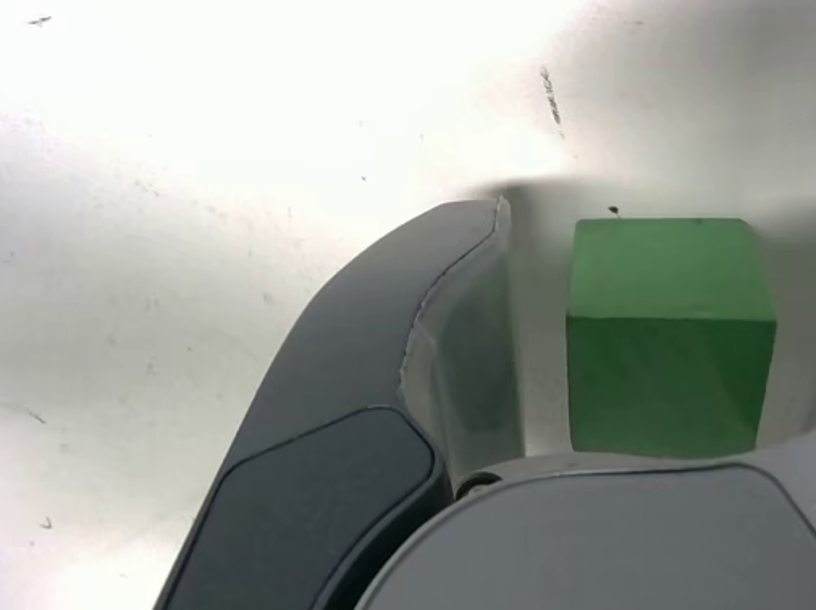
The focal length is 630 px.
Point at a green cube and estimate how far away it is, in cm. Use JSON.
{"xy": [669, 336], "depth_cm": 11.8}
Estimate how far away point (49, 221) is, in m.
0.181
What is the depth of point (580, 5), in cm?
12.8
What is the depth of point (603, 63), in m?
0.133
